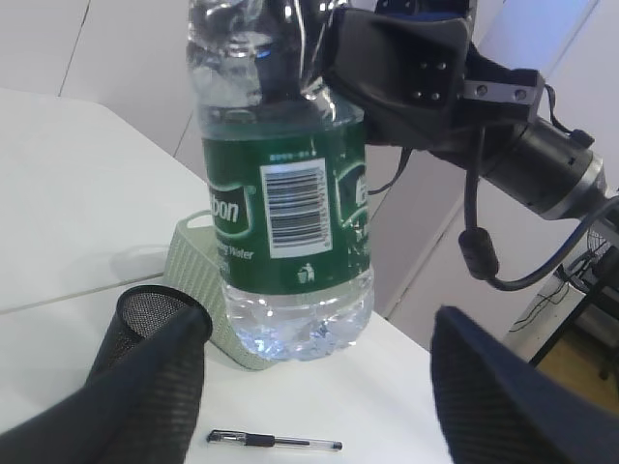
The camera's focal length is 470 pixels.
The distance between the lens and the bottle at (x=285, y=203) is 16.5 cm.
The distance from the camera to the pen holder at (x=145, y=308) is 41.6 cm.
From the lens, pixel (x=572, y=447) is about 6.3 cm away.
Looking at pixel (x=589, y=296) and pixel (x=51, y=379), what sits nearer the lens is pixel (x=51, y=379).
